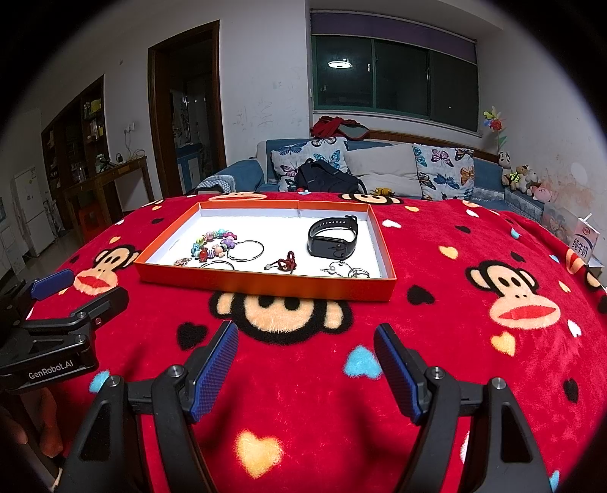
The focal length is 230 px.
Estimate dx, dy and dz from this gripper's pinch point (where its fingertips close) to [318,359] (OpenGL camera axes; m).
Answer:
(0.010, -0.039, -0.041)

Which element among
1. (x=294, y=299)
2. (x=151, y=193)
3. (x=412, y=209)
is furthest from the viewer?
(x=151, y=193)

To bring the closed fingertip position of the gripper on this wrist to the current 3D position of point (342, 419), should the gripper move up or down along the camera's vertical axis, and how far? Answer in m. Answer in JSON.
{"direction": "down", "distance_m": 0.065}

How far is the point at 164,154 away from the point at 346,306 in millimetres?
2648

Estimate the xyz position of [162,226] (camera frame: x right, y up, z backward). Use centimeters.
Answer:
(-28.0, 7.1, -39.5)

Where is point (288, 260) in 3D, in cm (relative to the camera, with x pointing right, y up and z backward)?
(-1.8, 0.2, -25.7)

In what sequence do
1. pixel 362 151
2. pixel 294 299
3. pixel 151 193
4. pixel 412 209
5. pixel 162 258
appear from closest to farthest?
1. pixel 294 299
2. pixel 162 258
3. pixel 412 209
4. pixel 362 151
5. pixel 151 193

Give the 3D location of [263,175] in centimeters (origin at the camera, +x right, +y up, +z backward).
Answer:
(-34.3, 71.2, -181.2)

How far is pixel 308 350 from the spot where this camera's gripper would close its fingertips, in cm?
5.9

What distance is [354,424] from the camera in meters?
0.122

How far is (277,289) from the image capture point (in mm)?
222

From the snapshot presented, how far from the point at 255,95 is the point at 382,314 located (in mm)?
2086

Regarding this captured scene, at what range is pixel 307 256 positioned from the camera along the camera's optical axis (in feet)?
0.942

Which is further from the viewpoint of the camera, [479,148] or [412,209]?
[479,148]

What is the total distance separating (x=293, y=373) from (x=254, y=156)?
6.838 ft

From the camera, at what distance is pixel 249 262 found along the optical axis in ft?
0.905

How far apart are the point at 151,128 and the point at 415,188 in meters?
2.572

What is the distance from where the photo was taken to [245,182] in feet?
4.955

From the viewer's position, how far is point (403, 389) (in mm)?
70

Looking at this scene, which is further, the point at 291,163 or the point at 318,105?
the point at 318,105

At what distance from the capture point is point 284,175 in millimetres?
1658

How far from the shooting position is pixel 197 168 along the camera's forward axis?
120.64 inches

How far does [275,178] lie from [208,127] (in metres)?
2.540

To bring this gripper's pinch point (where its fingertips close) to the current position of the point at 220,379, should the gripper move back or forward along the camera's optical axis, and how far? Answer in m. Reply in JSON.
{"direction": "back", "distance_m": 0.042}

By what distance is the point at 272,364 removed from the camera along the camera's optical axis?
0.540ft

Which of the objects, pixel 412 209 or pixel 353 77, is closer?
pixel 412 209

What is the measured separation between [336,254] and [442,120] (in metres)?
2.847
